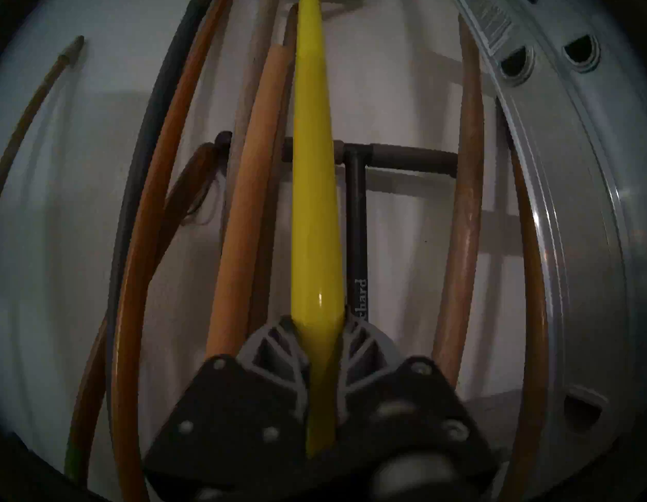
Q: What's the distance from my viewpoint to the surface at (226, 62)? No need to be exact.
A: I'd estimate 36 centimeters.
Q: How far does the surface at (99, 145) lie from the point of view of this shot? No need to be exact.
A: The camera is 31 centimeters from the surface at (99, 145).
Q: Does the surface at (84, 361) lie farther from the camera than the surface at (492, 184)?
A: No
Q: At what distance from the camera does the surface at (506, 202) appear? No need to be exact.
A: About 46 centimeters from the camera.
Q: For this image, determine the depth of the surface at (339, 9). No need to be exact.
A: Roughly 42 centimeters.
